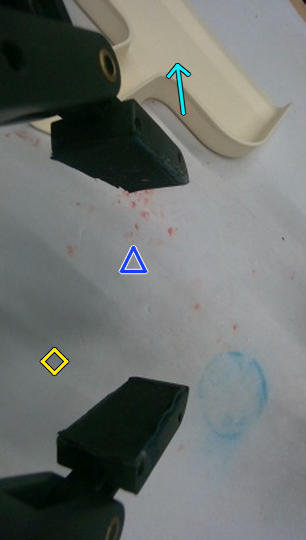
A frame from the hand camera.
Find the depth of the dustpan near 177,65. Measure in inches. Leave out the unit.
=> 7.7
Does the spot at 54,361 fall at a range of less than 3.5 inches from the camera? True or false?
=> False
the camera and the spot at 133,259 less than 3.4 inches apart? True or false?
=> False
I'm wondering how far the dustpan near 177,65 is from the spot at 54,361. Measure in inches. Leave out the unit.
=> 8.2
